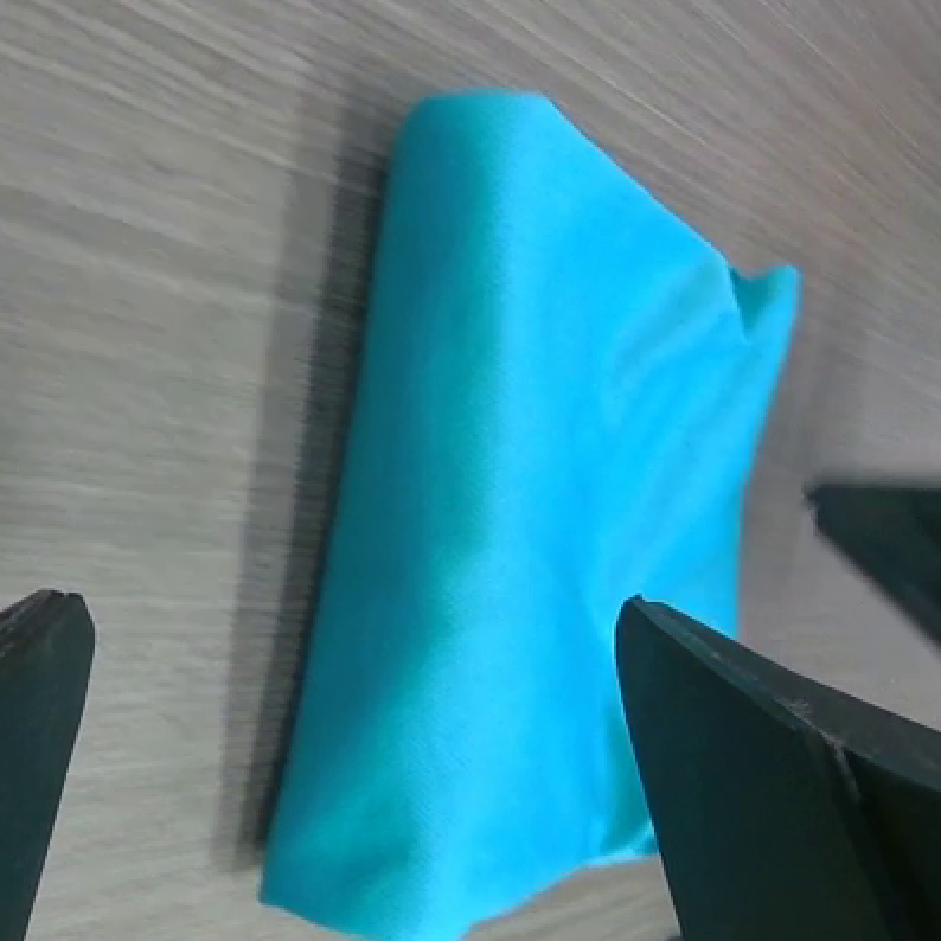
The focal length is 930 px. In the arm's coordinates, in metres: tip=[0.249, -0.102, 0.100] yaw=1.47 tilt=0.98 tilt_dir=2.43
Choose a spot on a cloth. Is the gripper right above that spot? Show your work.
Cloth: pixel (572, 363)
Spot straight below the gripper: (104, 536)
Offset right in the image ≈ 0.108 m
Offset up in the image ≈ 0.040 m
Image right, in the arm's axes = (cos(yaw), sin(yaw)) = (cos(1.47), sin(1.47)) = (0.101, 0.995)
Image up, in the arm's axes = (-sin(yaw), cos(yaw)) = (-0.995, 0.101)
Move = offset right * image right + offset up * image up = 0.108 * (0.101, 0.995) + 0.040 * (-0.995, 0.101) = (-0.029, 0.112) m
Goal = tip + move = (0.249, -0.102) + (-0.029, 0.112) = (0.220, 0.010) m
Distance to move = sqrt((-0.029)^2 + 0.112^2) = 0.116 m
Lined up (within 0.02 m)? 0.116 >= 0.02, so no
